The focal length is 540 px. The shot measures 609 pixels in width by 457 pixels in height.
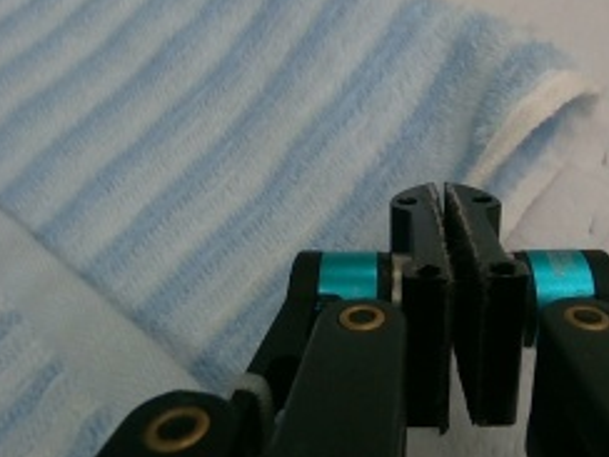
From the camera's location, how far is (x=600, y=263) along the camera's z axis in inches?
2.91

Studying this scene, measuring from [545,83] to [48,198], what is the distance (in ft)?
0.406

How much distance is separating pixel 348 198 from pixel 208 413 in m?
0.075

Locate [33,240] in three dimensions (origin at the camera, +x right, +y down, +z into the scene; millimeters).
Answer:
(-65, 3, 142)

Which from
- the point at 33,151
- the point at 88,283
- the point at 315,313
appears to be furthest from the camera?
the point at 33,151

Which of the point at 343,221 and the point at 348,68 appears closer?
the point at 343,221

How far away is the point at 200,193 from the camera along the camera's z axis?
138mm

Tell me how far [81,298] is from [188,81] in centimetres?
6.6

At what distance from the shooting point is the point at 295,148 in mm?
139

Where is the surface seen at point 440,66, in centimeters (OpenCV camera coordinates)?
(3.5, -4.1, 13.3)

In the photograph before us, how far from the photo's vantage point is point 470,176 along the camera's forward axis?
0.362ft

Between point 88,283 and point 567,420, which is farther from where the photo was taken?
point 88,283

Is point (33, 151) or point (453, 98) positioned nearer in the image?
point (453, 98)

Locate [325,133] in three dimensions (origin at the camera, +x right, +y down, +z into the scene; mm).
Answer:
(6, -24, 139)

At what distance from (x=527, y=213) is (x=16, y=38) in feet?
0.545

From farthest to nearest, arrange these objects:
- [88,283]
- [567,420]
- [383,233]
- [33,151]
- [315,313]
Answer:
[33,151], [88,283], [383,233], [315,313], [567,420]

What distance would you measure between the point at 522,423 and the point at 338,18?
0.118 m

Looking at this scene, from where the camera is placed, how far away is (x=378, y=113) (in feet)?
0.428

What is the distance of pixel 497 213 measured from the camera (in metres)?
0.090

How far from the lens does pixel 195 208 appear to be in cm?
13.6

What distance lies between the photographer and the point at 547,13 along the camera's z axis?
14.6 centimetres

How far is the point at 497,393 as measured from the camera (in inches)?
3.04

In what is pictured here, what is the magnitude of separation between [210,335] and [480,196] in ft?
0.208
